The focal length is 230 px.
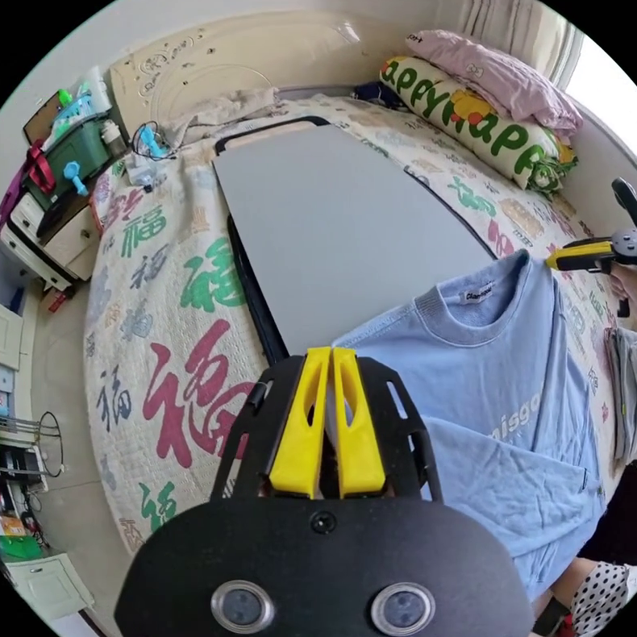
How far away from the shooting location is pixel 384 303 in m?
0.429

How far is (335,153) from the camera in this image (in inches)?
27.48

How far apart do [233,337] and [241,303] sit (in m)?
0.075

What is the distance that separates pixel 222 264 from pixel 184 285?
10.5 cm

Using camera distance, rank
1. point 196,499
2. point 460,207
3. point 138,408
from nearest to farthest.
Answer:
point 196,499, point 138,408, point 460,207

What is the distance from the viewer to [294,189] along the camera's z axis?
1.957 ft

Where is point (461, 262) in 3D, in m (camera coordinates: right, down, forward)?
(0.343, -0.145, 0.474)

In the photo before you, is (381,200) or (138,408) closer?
(138,408)

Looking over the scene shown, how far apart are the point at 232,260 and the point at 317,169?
0.408 m

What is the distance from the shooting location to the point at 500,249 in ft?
1.725

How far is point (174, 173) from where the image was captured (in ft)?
2.434

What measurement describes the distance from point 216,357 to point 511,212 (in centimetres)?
111.5

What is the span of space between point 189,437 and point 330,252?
0.474 meters

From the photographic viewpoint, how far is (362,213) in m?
0.544

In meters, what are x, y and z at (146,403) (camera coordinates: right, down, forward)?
(-0.371, 0.168, 0.377)

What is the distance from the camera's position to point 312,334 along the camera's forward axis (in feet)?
1.333

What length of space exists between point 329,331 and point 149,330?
41.6 cm

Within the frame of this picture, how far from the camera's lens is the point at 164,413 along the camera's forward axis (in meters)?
0.370

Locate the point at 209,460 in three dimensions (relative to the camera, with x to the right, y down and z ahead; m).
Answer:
(-0.204, 0.250, 0.329)

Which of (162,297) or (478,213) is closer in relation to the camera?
(162,297)

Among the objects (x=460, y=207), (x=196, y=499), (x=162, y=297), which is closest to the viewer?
(x=196, y=499)

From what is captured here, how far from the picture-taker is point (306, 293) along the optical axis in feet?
1.456
